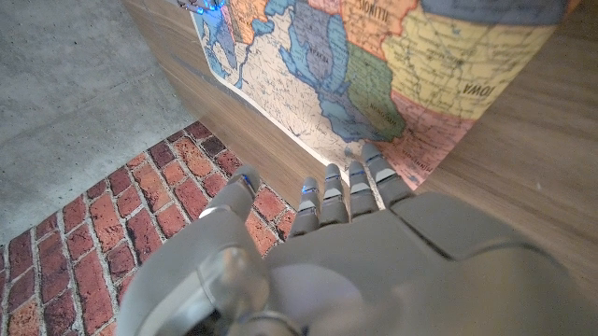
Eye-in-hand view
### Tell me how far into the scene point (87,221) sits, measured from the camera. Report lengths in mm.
about 589 millimeters

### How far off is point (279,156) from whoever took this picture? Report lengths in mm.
about 383 millimeters

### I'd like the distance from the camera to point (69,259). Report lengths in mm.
about 531 millimeters

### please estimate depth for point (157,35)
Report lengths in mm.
about 498 millimeters

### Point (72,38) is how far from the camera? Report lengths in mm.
about 547 millimeters

